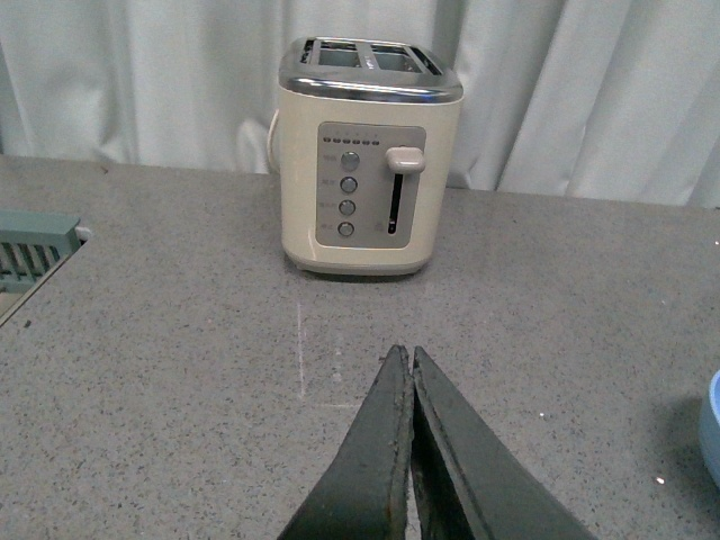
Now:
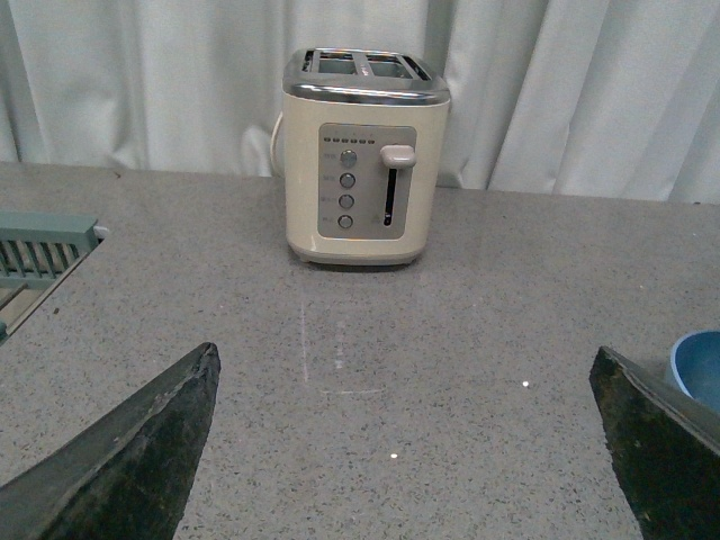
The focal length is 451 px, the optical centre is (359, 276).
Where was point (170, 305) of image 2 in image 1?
[153, 318]
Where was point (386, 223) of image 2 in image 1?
[390, 231]
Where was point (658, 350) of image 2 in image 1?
[685, 376]
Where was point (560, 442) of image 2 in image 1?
[582, 486]
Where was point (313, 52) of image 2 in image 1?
[313, 41]
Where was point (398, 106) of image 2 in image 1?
[406, 104]
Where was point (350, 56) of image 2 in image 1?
[353, 47]
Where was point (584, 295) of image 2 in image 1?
[602, 310]
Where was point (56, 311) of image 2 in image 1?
[28, 324]
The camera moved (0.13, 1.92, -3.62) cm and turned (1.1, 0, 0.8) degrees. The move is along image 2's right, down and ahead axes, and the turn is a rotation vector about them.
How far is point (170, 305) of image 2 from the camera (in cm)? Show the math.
Same point in image 1: (153, 318)
Lens distortion: small
Without the rotation = (153, 318) rotated by (-1.1, 0, -0.8) degrees = (153, 330)
Disparity in y = 330 − 305 = 25 px
Pixels from centre = 330 − 276 = 54 px
Depth = (focal length × move down − pixels from centre × move ahead) ÷ disparity = (451 × 1.92 − 54 × (-3.62)) ÷ 25 = (865.92 − (-195.48)) ÷ 25 = 1061.4 ÷ 25 = 42.5 cm
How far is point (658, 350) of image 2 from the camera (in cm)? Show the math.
Same point in image 1: (685, 376)
Lens distortion: small
Without the rotation = (685, 376) rotated by (-1.1, 0, -0.8) degrees = (688, 381)
Disparity in y = 381 − 350 = 31 px
Pixels from centre = 381 − 276 = 105 px
Depth = (focal length × move down − pixels from centre × move ahead) ÷ disparity = (451 × 1.92 − 105 × (-3.62)) ÷ 31 = (865.92 − (-380.1)) ÷ 31 = 1246.02 ÷ 31 = 40.2 cm
